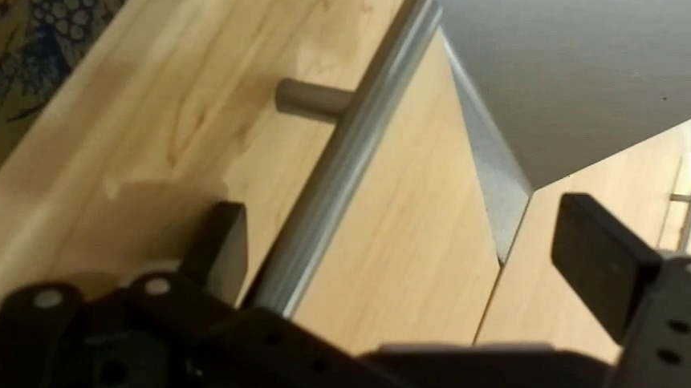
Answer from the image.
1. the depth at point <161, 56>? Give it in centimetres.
Estimated at 12.1 cm.
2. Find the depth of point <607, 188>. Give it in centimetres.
Its depth is about 62.7 cm.
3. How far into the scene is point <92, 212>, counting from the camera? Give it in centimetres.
The camera is 11.5 cm from point <92, 212>.
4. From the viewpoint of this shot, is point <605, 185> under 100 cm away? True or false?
True.
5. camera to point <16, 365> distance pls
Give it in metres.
I'd estimate 0.087 m.
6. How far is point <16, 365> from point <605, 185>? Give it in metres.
0.619 m or so.
